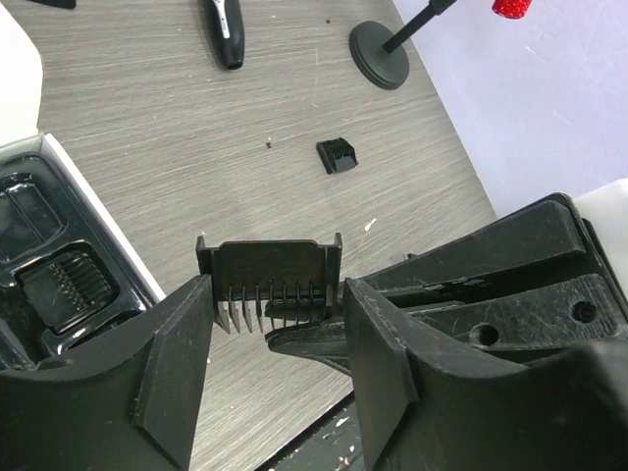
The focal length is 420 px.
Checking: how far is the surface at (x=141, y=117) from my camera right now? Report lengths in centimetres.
Estimated at 40.0 cm.
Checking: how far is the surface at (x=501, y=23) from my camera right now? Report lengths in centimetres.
Estimated at 67.1 cm.
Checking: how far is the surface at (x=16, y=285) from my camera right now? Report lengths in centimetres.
Estimated at 26.1 cm.
